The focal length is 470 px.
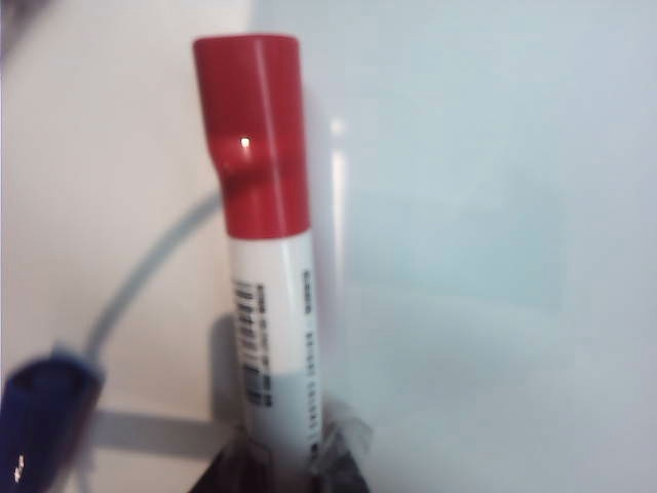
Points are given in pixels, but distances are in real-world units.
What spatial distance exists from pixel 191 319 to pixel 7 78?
0.211 feet

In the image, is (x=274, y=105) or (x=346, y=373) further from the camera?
(x=346, y=373)

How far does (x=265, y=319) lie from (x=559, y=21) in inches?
2.82

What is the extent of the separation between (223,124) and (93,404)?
82mm

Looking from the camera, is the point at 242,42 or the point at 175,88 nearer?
the point at 242,42

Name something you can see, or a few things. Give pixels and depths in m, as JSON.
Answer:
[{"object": "red marker", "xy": [265, 258], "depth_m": 0.075}]

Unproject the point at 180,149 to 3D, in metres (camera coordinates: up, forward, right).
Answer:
(0.020, 0.096, -0.032)

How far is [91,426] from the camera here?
117 mm

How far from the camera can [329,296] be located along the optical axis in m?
0.100

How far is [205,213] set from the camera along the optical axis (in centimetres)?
9.9

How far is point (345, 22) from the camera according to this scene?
0.281 feet

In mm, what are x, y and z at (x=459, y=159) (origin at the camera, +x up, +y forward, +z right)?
(16, 89, 24)

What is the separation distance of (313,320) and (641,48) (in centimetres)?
7.4

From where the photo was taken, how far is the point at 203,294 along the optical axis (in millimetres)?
104

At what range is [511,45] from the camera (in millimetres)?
83

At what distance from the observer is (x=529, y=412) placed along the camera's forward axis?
0.100 metres

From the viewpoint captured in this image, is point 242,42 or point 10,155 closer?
point 242,42

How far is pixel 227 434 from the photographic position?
0.112 metres
